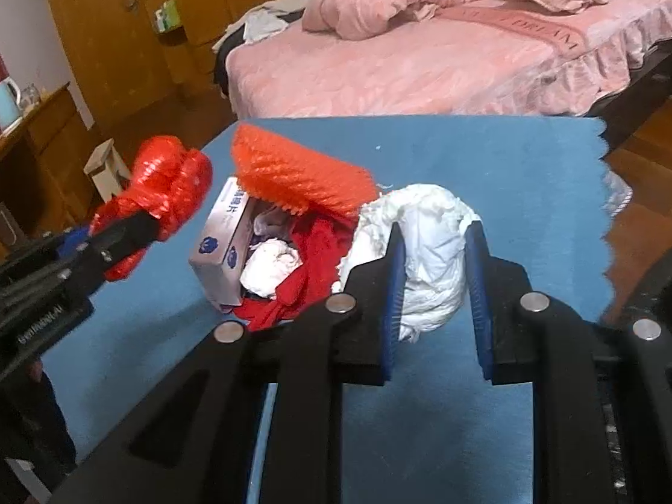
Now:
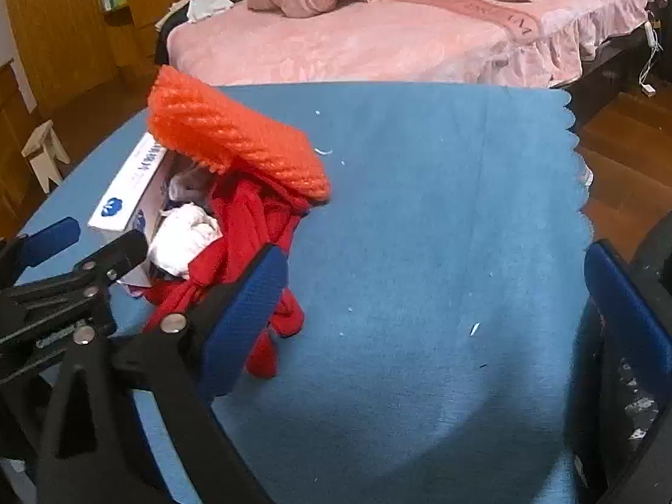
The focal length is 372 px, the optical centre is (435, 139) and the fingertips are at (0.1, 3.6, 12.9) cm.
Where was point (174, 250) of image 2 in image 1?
[262, 277]
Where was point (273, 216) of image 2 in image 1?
[345, 247]
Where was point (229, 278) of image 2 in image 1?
[311, 298]
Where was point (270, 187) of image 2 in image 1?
[341, 223]
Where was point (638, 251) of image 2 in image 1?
[643, 278]
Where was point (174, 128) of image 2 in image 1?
[259, 182]
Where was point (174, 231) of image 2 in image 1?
[262, 262]
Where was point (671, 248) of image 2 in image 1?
out of view
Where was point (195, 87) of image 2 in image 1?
[275, 148]
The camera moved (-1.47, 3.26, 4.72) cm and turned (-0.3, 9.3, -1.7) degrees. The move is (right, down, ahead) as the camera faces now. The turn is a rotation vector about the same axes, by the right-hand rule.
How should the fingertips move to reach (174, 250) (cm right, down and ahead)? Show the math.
Match in image 1: (262, 277)
Lens distortion: large, but it mostly cancels out here
With the camera's turn undone = (262, 277) rotated by (0.3, -9.3, 1.7) degrees = (178, 282)
Disparity in y = 282 - 250 = 32 px
Pixels from centre = 282 - 139 = 143 px
Depth = (focal length * move down - pixels from centre * move ahead) / disparity = (372 * 3.26 - 143 * 4.72) / 32 = (1212.72 - 674.96) / 32 = 537.76 / 32 = 16.8 cm
Right of the camera ≈ -15.1 cm
Down from the camera ≈ 6.4 cm
From the fingertips = (right, down, depth) - fingertips = (-15.1, 6.4, 16.8) - (0.1, 3.6, 12.9) = (-15.2, 2.8, 3.9) cm
If I closed now, would that point be between the fingertips? no
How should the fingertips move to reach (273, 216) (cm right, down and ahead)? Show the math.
Match in image 1: (345, 247)
Lens distortion: large, but it mostly cancels out here
With the camera's turn undone = (345, 247) rotated by (0.3, -9.3, 1.7) degrees = (275, 247)
Disparity in y = 247 - 216 = 31 px
Pixels from centre = 247 - 139 = 108 px
Depth = (focal length * move down - pixels from centre * move ahead) / disparity = (372 * 3.26 - 108 * 4.72) / 31 = (1212.72 - 509.76) / 31 = 702.96 / 31 = 22.7 cm
Right of the camera ≈ -10.8 cm
Down from the camera ≈ 5.2 cm
From the fingertips = (right, down, depth) - fingertips = (-10.8, 5.2, 22.7) - (0.1, 3.6, 12.9) = (-10.9, 1.6, 9.8) cm
If I closed now, would that point be between the fingertips? no
